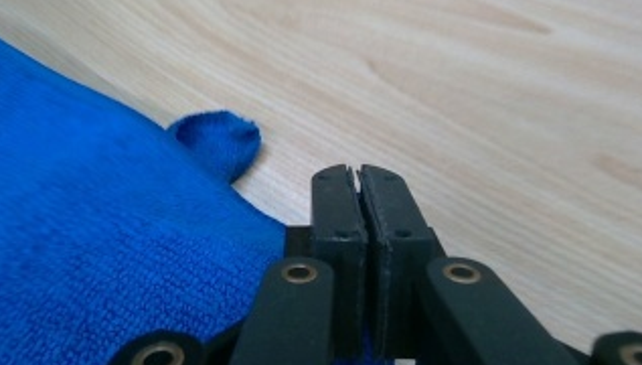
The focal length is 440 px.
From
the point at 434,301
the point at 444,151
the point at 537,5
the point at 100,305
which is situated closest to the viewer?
the point at 434,301

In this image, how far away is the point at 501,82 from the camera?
17.0 centimetres

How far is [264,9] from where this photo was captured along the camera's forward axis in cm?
20.6

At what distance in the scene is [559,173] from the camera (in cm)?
14.8

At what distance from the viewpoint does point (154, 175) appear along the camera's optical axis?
12.6 centimetres

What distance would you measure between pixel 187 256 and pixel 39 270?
4.1cm

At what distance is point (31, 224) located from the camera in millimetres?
124

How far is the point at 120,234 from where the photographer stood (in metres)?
0.110

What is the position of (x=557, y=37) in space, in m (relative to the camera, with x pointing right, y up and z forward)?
(0.097, 0.059, 0.178)

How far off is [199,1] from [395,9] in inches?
3.81

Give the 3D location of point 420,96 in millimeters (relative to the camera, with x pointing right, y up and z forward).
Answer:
(38, 33, 171)

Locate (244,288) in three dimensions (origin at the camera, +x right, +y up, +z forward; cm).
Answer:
(-1.7, -2.4, 9.8)

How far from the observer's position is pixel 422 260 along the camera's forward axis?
0.078 meters

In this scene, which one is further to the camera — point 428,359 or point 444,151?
point 444,151

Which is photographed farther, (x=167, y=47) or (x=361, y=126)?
(x=167, y=47)

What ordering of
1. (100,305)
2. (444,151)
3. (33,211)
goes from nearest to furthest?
(100,305), (33,211), (444,151)

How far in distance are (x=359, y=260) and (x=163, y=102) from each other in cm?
13.5

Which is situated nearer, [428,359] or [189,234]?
[428,359]

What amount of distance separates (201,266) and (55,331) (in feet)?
0.113

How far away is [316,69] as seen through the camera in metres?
0.183

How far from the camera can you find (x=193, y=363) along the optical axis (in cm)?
5.5

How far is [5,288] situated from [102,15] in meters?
0.160

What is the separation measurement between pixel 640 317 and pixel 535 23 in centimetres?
12.1
